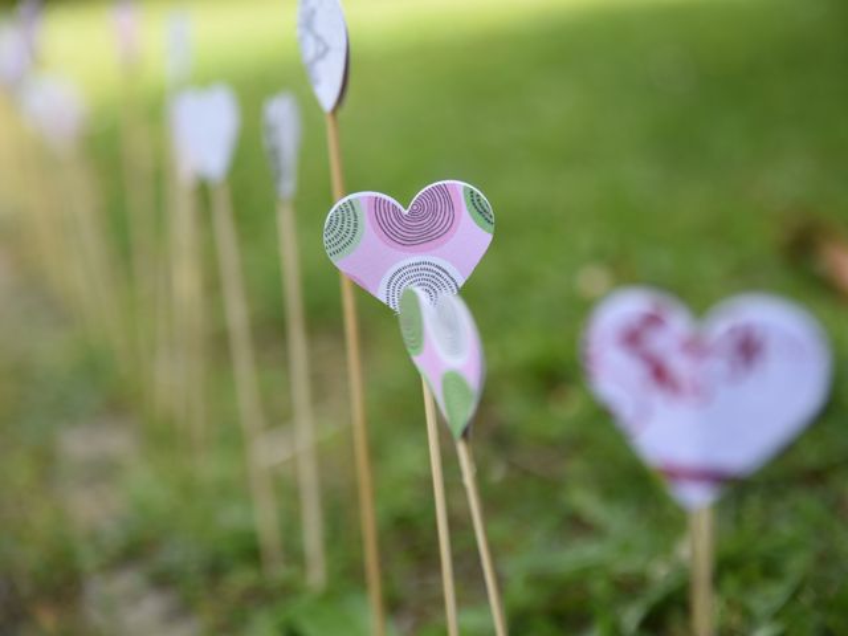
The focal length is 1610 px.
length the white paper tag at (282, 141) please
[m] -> 0.056 m
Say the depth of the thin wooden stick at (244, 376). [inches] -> 38.6 in
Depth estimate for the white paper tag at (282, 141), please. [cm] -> 85.6 cm
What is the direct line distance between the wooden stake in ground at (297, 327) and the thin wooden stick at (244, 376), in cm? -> 9.2 cm
